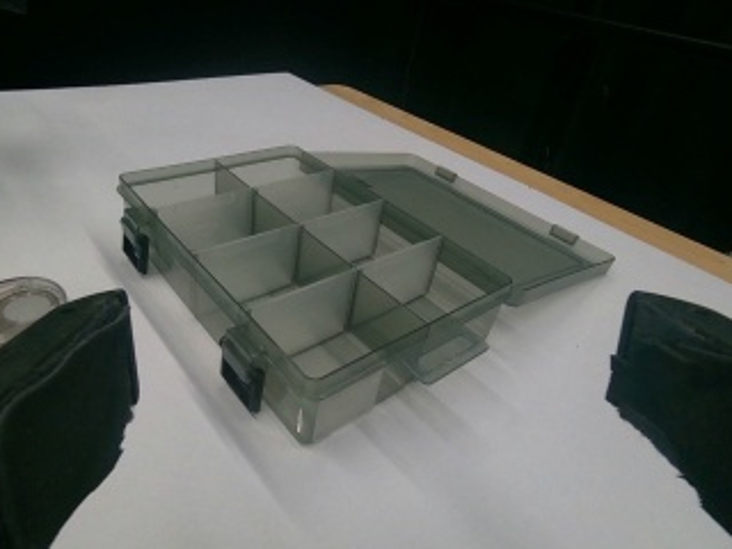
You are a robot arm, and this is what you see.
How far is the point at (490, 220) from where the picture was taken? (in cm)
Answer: 39 cm or so.
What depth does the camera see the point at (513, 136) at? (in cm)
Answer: It's about 150 cm away.
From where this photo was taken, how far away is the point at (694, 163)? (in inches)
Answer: I'd estimate 52 in.
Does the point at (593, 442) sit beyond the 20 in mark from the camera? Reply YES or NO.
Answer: NO
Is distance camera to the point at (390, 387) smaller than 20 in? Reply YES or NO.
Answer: YES
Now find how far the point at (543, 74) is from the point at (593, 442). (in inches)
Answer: Close to 53 in.
